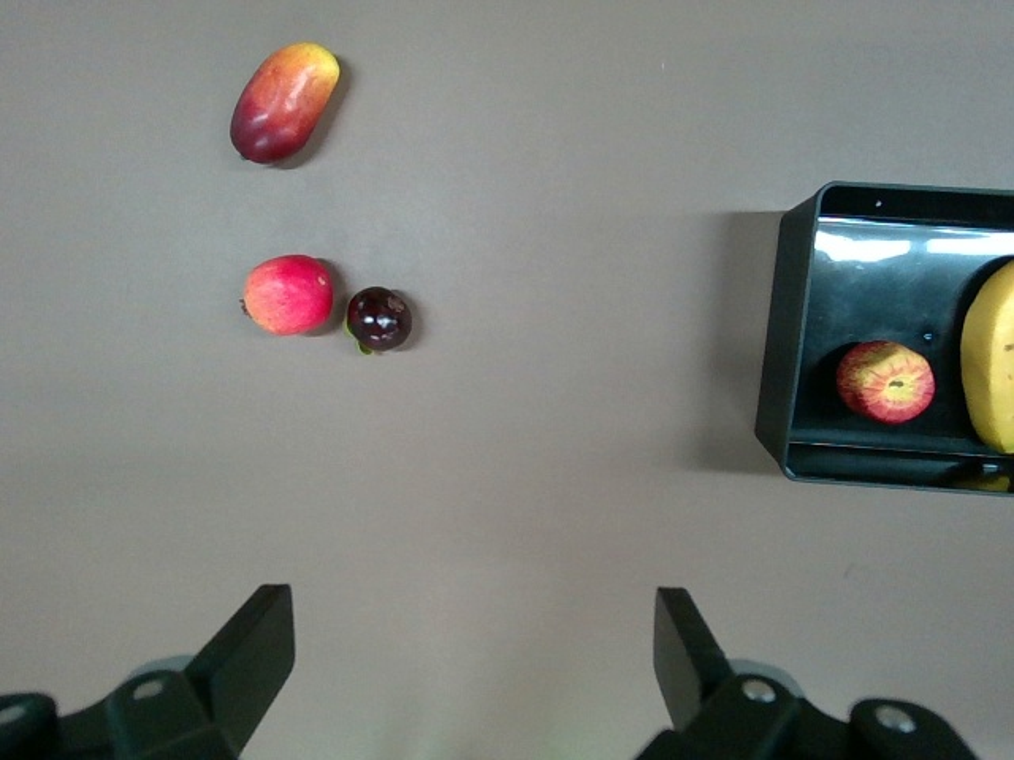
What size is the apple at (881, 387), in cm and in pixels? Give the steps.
True size ≈ 6.8 cm
Endpoints: (867, 417), (903, 346)
Apparent size = sqrt((903 - 867)^2 + (417 - 346)^2) = 80 px
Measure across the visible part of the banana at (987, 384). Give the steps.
True size ≈ 14.8 cm
Endpoints: (987, 281), (987, 442)
Apparent size = 442 - 281 = 161 px
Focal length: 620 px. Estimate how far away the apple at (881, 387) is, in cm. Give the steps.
Depth = focal length * true size / apparent size = 620 * 6.8 / 80 = 52.7 cm
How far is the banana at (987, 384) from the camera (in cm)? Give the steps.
Depth = focal length * true size / apparent size = 620 * 14.8 / 161 = 57.0 cm
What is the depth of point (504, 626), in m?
0.659
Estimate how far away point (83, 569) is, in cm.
68.2
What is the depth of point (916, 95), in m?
0.549
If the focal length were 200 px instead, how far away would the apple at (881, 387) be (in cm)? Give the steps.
Depth = focal length * true size / apparent size = 200 * 6.8 / 80 = 17.0 cm
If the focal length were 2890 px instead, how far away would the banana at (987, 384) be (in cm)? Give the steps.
Depth = focal length * true size / apparent size = 2890 * 14.8 / 161 = 265.7 cm
